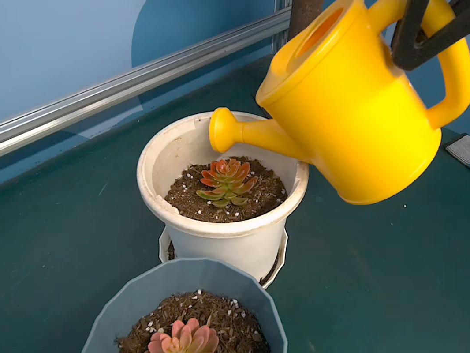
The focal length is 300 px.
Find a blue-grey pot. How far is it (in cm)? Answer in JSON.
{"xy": [178, 276], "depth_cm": 25.0}
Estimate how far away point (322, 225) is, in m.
0.42
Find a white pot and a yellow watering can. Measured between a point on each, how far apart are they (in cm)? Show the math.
White pot: pixel (243, 243), depth ≈ 26.3 cm
Yellow watering can: pixel (352, 122), depth ≈ 20.1 cm
Gap in the image plane ≈ 11.4 cm
Depth gap = 26.3 − 20.1 = 6.2 cm
Total distance = √(gap in the image plane² + depth gap²) = √(11.4² + 6.2²) = 13.0 cm
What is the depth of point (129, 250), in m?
0.39
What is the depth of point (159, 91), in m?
0.58
